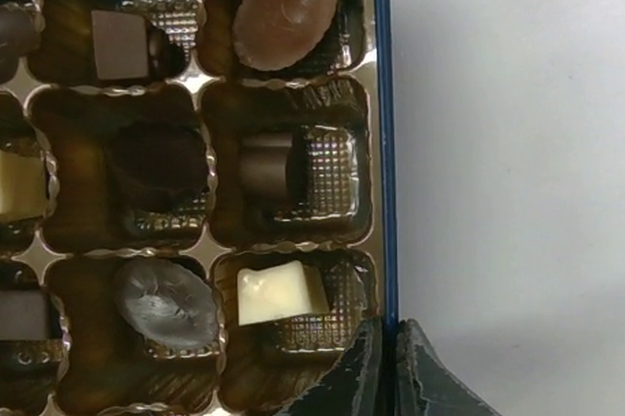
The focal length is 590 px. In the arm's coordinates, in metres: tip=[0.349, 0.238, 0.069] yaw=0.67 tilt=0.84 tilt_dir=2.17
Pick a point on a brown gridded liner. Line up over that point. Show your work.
Brown gridded liner: pixel (94, 381)
Where the gripper would land: (377, 303)
Offset right in the picture: about -0.081 m
Offset up in the picture: about -0.016 m
Picture right, in the arm's axes = (cos(yaw), sin(yaw)) = (cos(0.67), sin(0.67)) = (0.784, 0.621)
Picture up, in the arm's axes = (-sin(yaw), cos(yaw)) = (-0.621, 0.784)
Move = offset right * picture right + offset up * picture up = -0.081 * (0.784, 0.621) + (-0.016) * (-0.621, 0.784) = (-0.054, -0.063) m
Target = tip + move = (0.349, 0.238) + (-0.054, -0.063) = (0.295, 0.175) m
Distance to move = sqrt((-0.054)^2 + (-0.063)^2) = 0.083 m
Already lined up (within 0.02 m)? 0.083 >= 0.02, so no
